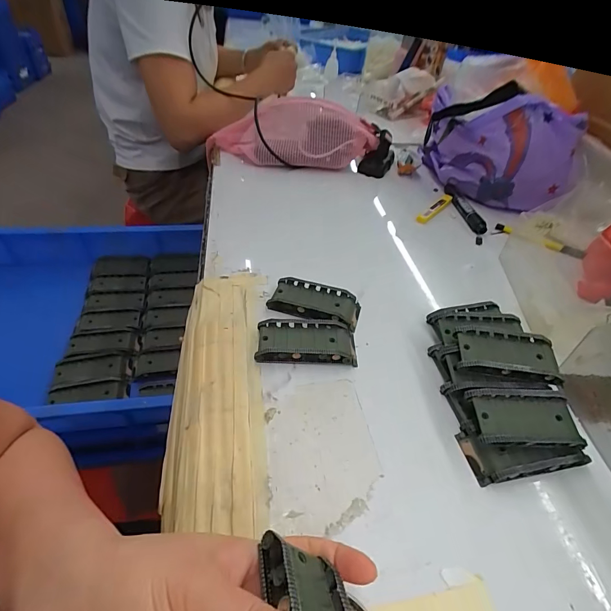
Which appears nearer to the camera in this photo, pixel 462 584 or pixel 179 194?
pixel 462 584

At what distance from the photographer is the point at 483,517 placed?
26.5cm

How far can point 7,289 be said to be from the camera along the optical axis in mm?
672

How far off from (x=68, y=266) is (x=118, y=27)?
44.2 cm

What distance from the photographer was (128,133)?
2.853ft

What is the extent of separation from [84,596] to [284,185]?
655 mm

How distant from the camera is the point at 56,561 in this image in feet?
0.57

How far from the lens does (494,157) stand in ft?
1.88

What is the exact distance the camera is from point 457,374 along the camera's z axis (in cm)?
32.9

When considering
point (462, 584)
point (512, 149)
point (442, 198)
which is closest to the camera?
point (462, 584)

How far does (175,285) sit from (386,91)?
29.11 inches

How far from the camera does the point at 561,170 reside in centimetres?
56.3

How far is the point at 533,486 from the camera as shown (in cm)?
28.4

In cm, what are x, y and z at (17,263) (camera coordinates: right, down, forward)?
(-52.2, -7.7, 65.2)

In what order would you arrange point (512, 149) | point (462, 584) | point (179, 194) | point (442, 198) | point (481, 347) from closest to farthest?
point (462, 584) < point (481, 347) < point (512, 149) < point (442, 198) < point (179, 194)

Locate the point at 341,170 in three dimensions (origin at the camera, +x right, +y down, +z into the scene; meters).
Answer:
(0.067, -0.251, 0.668)

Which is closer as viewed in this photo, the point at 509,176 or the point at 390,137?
the point at 509,176

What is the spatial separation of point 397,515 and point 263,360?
0.551ft

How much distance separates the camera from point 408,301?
45.1 cm

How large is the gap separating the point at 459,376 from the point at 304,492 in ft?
0.56

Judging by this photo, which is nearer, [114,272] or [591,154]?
[591,154]

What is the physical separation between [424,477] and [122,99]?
93.1cm

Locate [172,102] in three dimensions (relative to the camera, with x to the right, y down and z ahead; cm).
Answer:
(-26.2, -40.1, 71.0)
